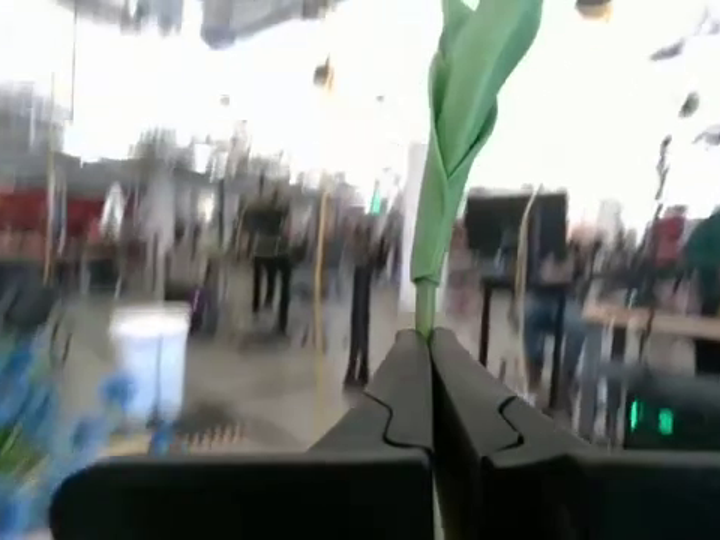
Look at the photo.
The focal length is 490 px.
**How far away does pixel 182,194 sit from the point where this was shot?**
Approx. 440cm.

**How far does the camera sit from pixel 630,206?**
Approx. 338cm.

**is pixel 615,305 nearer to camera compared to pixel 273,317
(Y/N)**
Y.

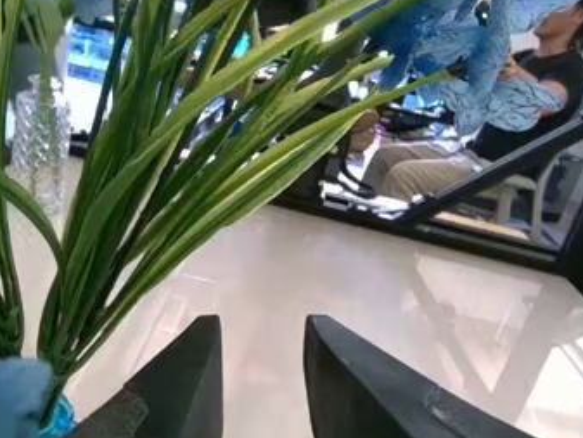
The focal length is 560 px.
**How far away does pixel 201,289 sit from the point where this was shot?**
Approx. 51cm.

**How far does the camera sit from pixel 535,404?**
Approx. 47cm.

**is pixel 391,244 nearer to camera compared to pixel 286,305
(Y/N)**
N.

